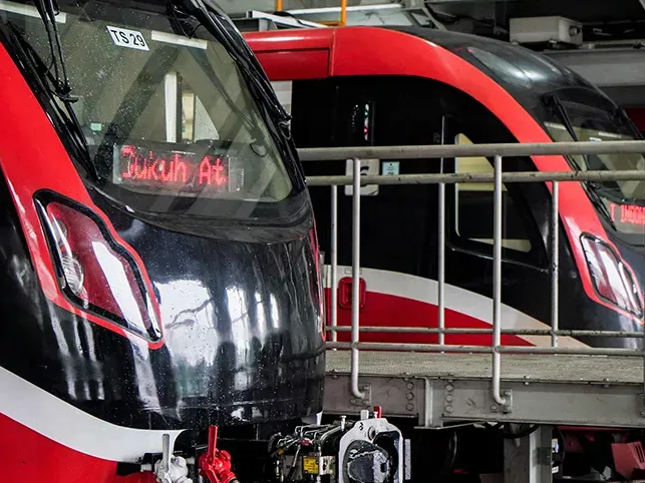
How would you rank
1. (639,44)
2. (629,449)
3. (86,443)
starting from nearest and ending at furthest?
(86,443) < (629,449) < (639,44)

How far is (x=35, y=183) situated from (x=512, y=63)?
16.5 feet

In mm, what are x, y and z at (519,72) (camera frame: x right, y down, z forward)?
(1196, -1030, 9726)

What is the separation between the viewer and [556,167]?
31.3 ft

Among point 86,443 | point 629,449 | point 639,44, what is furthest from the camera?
point 639,44

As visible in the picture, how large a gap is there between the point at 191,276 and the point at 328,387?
1.92 meters

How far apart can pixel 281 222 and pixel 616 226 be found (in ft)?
12.5

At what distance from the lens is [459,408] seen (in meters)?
7.12

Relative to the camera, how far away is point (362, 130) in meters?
9.62

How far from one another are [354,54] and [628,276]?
6.92 feet

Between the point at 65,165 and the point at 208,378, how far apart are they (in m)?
0.87

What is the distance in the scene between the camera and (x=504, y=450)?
761cm

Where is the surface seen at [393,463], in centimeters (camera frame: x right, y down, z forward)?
(27, 85, 611)

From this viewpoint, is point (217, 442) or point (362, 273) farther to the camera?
point (362, 273)

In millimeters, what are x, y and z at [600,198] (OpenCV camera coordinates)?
(1643, -253, 9418)

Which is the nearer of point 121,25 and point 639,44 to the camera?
point 121,25

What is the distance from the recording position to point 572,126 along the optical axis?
385 inches

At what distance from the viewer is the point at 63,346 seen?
5216mm

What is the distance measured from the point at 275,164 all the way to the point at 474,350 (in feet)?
3.76

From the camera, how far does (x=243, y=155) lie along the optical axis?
626 centimetres

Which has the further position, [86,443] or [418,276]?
[418,276]

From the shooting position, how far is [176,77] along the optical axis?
6153mm

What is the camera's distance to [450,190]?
929 cm
